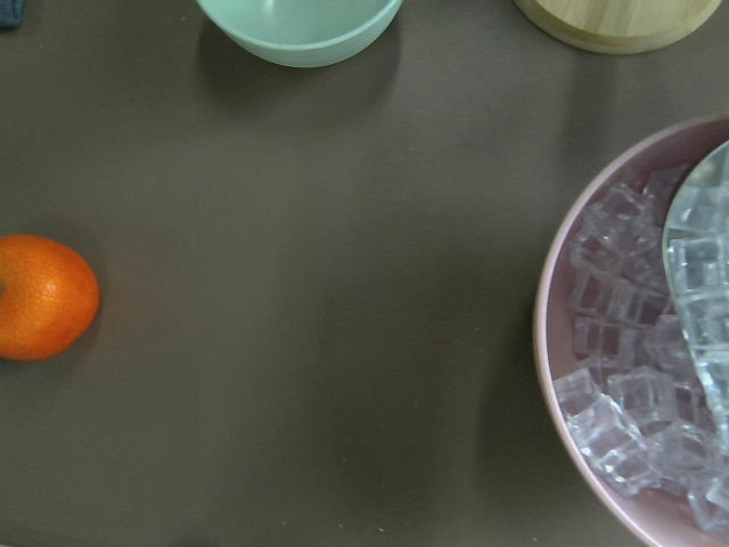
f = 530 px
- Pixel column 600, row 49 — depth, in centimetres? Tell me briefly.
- It's about 33.3 centimeters away.
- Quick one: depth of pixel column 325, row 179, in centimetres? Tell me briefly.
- Somewhere near 33.6 centimeters.
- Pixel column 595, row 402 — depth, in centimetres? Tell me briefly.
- Roughly 24.4 centimeters.
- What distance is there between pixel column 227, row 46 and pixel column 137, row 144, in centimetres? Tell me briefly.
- About 8.9 centimeters.
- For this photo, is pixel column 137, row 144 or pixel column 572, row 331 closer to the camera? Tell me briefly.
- That would be pixel column 572, row 331.
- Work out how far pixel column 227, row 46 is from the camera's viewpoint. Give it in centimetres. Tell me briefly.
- Maybe 35.5 centimeters.
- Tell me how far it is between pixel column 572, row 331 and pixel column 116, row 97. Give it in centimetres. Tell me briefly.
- Close to 32.7 centimeters.
